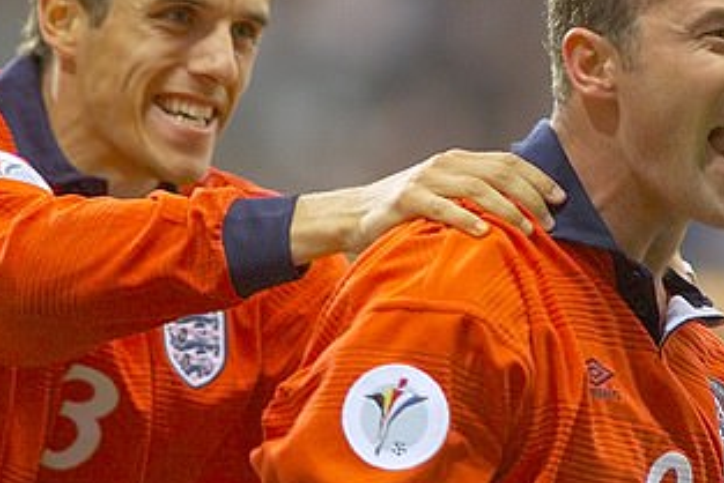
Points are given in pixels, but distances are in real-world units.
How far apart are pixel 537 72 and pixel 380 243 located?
20.3 metres

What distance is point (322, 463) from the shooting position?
7.12 meters

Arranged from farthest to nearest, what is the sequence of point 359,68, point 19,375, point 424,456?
point 359,68, point 19,375, point 424,456

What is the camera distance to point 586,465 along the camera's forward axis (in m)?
7.55

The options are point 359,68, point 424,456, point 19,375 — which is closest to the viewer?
point 424,456

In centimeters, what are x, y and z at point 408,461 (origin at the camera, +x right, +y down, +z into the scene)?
(6, 29, 710)

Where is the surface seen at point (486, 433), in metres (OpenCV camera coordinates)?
(0.17, 0.26, 7.23)

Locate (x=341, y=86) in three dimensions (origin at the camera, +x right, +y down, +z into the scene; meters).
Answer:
(-0.10, -0.78, 27.18)

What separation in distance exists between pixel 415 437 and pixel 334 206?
3.12 feet

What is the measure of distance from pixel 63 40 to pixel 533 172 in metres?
1.90

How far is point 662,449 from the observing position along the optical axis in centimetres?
789

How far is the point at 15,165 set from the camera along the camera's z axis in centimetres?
878

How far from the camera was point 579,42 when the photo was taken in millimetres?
8014

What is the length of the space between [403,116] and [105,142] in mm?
17460

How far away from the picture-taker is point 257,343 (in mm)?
9643

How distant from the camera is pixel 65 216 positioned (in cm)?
818

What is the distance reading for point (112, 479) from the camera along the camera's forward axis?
9348 millimetres

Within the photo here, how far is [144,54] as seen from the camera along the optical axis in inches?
369

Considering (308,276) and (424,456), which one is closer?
(424,456)

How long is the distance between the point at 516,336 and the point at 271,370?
232 cm

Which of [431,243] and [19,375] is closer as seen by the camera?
[431,243]

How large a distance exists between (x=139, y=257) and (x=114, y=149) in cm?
154

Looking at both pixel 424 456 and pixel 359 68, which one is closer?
pixel 424 456
